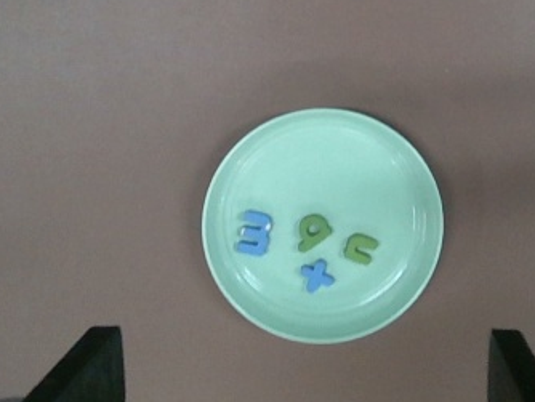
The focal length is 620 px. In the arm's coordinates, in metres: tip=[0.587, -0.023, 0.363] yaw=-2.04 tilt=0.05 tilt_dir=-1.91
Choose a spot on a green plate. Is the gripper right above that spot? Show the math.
Green plate: at (324, 207)
Going straight down, the gripper lands at: (311, 168)
Error right in the picture ≈ 0.011 m
Error up in the picture ≈ -0.035 m
Picture right, in the arm's axes = (cos(yaw), sin(yaw)) = (cos(-2.04), sin(-2.04)) = (-0.452, -0.892)
Picture up, in the arm's axes = (-sin(yaw), cos(yaw)) = (0.892, -0.452)
Move = error right × picture right + error up × picture up = 0.011 × (-0.452, -0.892) + (-0.035) × (0.892, -0.452) = (-0.036, 0.006) m
Target = tip + move = (0.587, -0.023) + (-0.036, 0.006) = (0.551, -0.017) m
Length of the move = √((-0.036)² + 0.006²) = 0.036 m
Lined up (within 0.02 m)? 0.036 ≥ 0.02, so no
